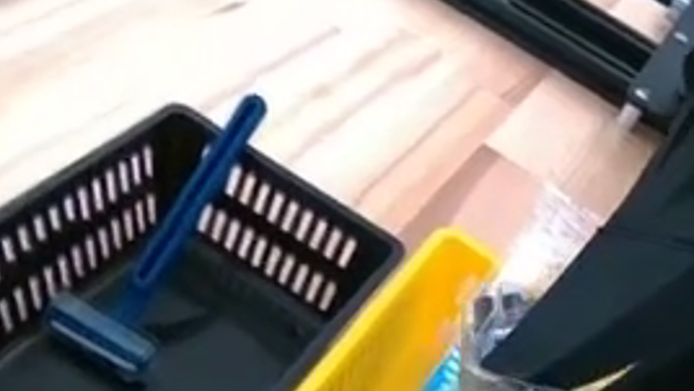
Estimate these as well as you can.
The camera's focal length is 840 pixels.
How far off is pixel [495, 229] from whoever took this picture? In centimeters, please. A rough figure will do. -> roughly 44 centimeters
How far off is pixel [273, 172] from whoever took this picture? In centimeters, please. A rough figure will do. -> roughly 34 centimeters
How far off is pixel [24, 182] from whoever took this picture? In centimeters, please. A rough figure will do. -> roughly 38 centimeters
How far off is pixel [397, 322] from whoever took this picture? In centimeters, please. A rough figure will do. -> roughly 32 centimeters
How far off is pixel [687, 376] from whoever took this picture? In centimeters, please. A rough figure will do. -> roughly 13 centimeters
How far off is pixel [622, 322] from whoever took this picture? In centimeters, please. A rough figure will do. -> roughly 11 centimeters
